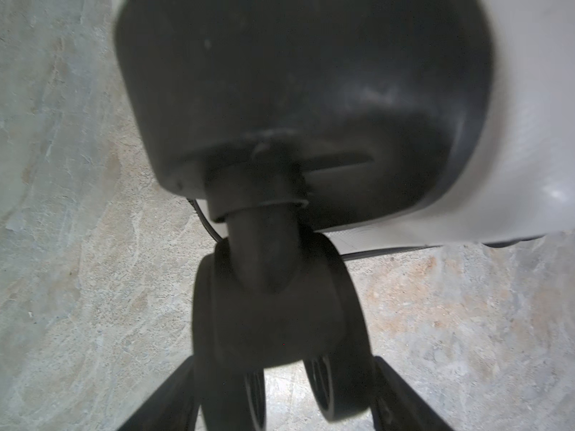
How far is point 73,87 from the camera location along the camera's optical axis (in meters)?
0.240

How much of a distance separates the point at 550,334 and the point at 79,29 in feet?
1.954

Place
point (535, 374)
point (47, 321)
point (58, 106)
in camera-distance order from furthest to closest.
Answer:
point (535, 374) → point (58, 106) → point (47, 321)

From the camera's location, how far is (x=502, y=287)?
275mm

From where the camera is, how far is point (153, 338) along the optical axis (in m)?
0.223

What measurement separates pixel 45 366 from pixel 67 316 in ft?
0.144

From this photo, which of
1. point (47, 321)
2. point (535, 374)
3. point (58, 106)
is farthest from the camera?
point (535, 374)

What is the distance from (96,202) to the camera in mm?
231

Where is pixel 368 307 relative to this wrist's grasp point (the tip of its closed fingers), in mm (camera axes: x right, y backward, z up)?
(87, -160, -37)

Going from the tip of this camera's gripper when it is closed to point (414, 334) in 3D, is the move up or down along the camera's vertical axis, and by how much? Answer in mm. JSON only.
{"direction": "down", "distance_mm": 65}

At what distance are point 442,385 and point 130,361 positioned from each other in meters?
0.321

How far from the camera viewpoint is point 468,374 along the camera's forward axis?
259 millimetres

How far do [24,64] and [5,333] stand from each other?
23.5 centimetres

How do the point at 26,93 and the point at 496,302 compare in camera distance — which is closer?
the point at 26,93

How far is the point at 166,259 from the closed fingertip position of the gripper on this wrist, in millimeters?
184

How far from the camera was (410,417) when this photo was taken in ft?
0.202

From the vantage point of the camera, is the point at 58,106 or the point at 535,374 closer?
the point at 58,106

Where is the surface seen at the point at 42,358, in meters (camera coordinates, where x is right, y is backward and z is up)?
(-0.221, -0.210, -0.120)

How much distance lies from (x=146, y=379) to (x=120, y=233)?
5.16 inches

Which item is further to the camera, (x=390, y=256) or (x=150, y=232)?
(x=390, y=256)

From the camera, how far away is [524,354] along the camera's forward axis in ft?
0.888

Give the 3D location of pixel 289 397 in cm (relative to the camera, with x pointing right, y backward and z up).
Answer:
(0.2, -23.2, -16.9)

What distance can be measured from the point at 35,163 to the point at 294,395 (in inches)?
12.73

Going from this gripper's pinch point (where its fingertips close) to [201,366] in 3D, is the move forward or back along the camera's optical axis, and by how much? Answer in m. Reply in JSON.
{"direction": "back", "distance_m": 0.033}

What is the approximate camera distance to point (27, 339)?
8.28 inches

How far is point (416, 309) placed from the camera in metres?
0.259

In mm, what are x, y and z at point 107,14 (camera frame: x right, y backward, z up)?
(-180, -252, 189)
